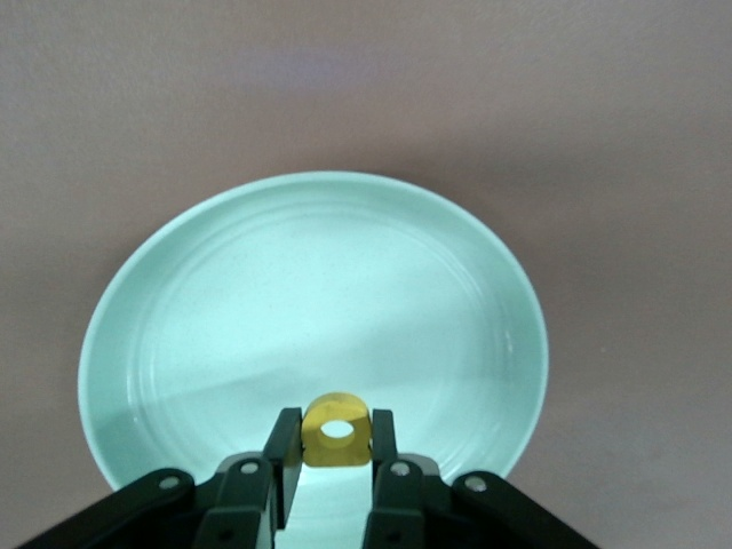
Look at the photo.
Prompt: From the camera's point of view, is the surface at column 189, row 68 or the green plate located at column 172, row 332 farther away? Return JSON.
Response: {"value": "green plate located at column 172, row 332"}

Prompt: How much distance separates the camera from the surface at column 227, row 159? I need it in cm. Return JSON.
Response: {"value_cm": 17.6}

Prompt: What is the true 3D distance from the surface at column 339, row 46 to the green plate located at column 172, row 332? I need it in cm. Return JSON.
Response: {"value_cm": 13.6}

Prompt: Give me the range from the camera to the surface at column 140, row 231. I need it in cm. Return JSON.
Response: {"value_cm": 17.9}

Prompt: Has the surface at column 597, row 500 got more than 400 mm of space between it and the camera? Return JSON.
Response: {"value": false}

